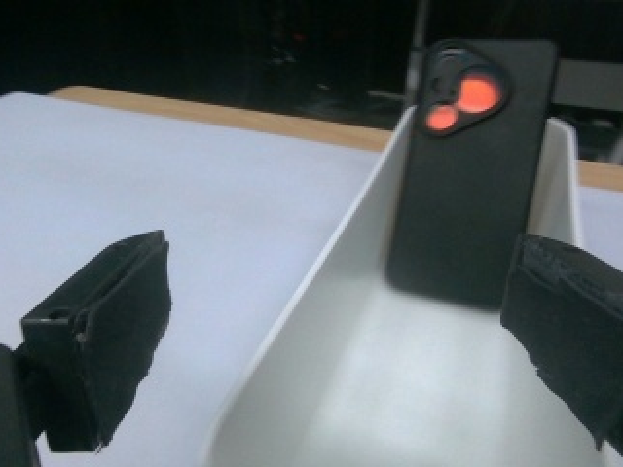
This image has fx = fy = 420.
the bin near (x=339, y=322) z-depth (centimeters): 21.6
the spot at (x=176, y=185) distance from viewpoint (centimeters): 38.8
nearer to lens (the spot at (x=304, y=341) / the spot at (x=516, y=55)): spot at (x=304, y=341)
